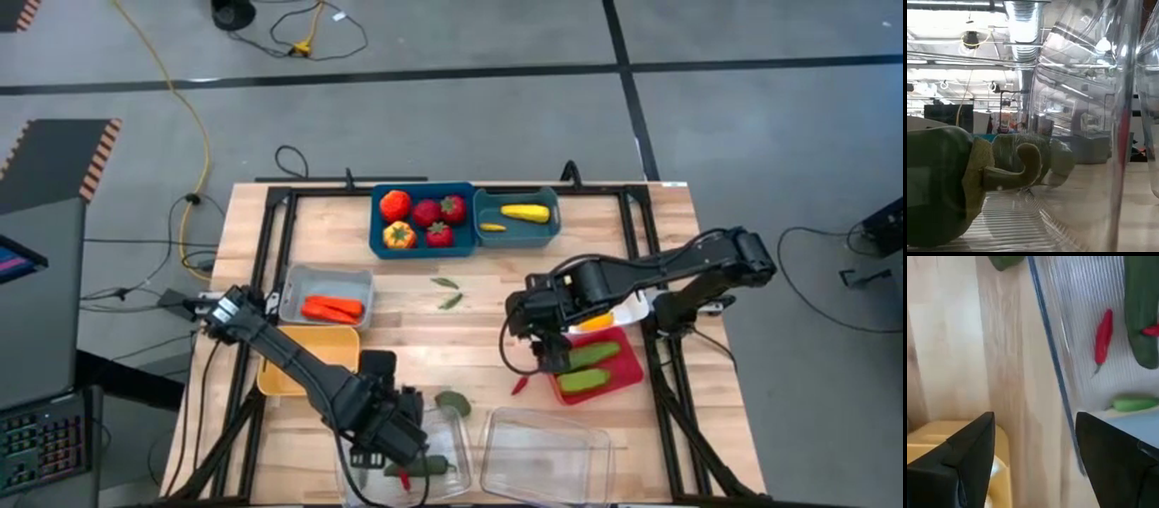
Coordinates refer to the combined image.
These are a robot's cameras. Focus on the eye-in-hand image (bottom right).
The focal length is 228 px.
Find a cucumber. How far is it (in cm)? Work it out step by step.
Location: (1142, 304)
Opposite edges: (1125, 312), (1157, 312)
Span in the image = 1157 - 1125 = 32 px
Actual span ~ 3.0 cm
Distance from the camera = focal length * actual span / span in the image = 228 * 3.0 / 32 = 21.4 cm
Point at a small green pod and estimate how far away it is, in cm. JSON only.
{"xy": [1136, 404], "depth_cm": 25.6}
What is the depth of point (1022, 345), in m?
0.27
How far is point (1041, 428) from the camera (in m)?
0.30
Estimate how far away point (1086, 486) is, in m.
0.32
